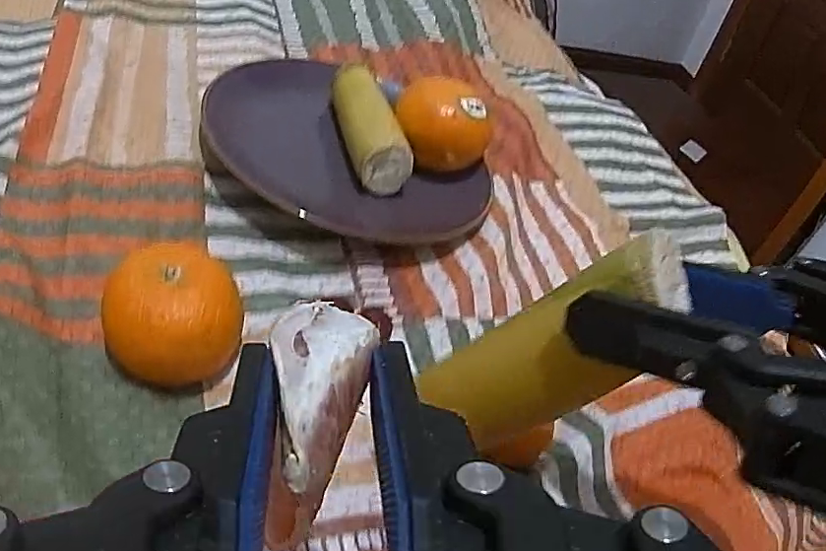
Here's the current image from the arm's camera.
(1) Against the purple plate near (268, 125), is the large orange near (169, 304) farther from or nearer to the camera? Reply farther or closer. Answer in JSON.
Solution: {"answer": "closer"}
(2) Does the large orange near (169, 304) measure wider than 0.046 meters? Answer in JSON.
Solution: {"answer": true}
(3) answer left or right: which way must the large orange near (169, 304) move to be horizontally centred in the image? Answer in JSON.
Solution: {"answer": "right"}
